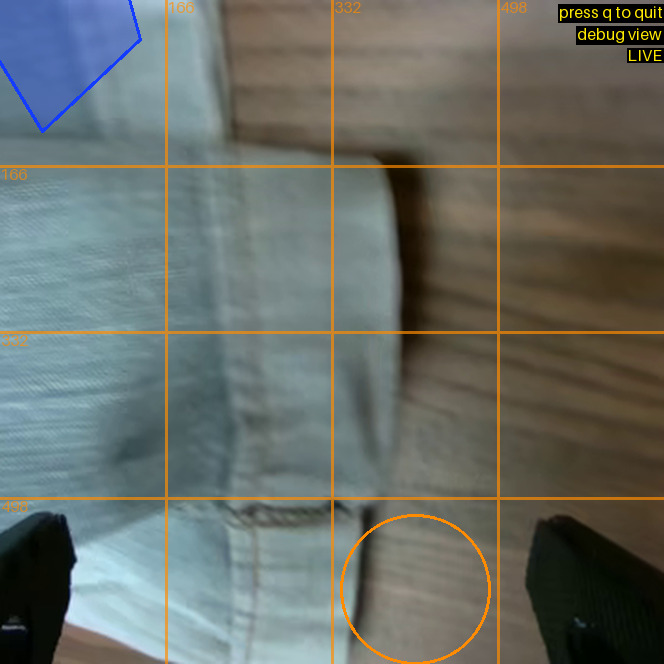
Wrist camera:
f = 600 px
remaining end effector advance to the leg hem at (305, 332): 6.7cm
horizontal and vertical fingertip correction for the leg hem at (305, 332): 0.1cm right; 0.7cm up
